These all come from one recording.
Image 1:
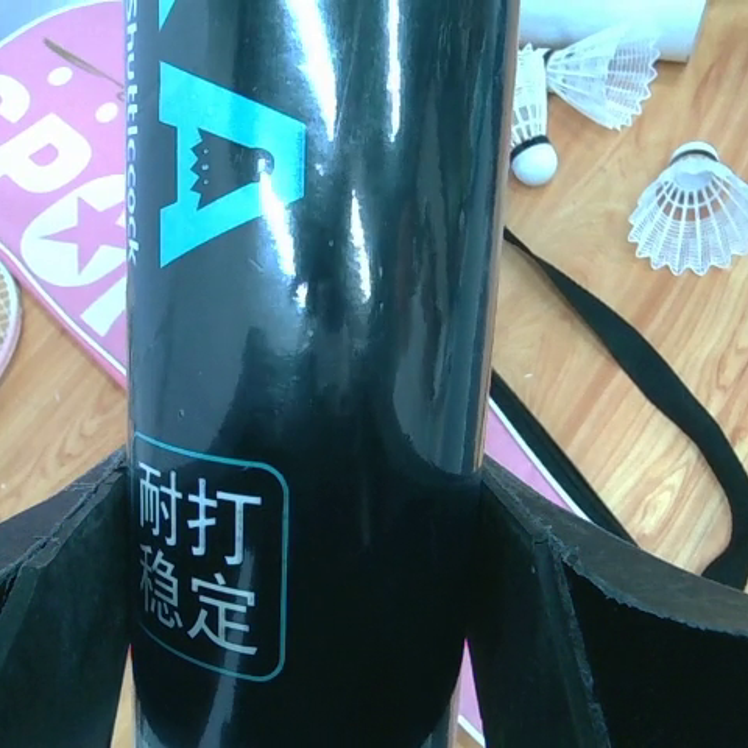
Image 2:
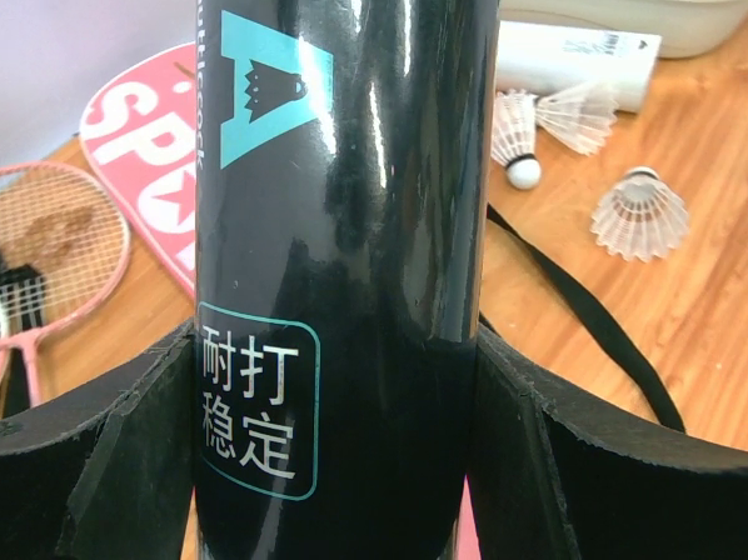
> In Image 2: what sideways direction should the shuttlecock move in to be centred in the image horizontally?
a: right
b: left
b
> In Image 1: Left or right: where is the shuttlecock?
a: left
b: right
b
